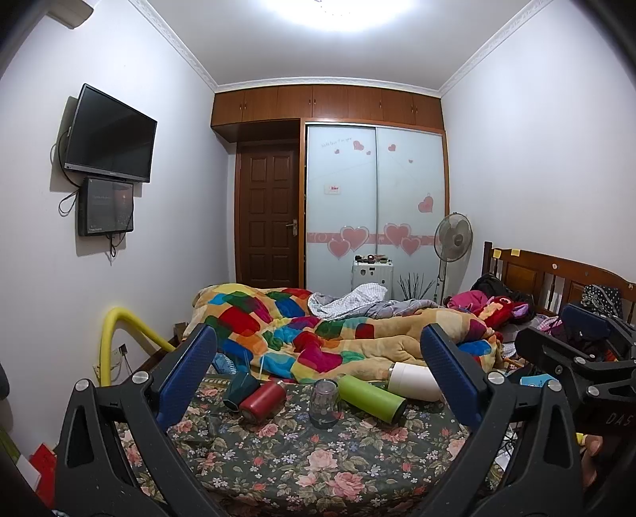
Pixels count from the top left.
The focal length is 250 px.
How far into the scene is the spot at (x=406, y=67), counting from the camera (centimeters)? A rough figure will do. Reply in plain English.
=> The camera is separated from the spot at (x=406, y=67) by 177 centimeters.
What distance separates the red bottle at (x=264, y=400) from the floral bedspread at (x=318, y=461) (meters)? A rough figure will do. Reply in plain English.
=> Between the red bottle at (x=264, y=400) and the floral bedspread at (x=318, y=461), the distance is 0.18 meters.
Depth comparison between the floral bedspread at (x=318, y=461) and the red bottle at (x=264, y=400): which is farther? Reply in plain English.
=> Measured from the camera, the farther of the floral bedspread at (x=318, y=461) and the red bottle at (x=264, y=400) is the red bottle.
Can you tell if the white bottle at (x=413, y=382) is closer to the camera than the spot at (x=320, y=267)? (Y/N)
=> Y
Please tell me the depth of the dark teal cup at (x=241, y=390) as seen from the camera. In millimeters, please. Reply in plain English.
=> The dark teal cup at (x=241, y=390) has a depth from the camera of 479 millimeters.
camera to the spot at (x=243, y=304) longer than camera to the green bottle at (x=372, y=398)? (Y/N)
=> Y
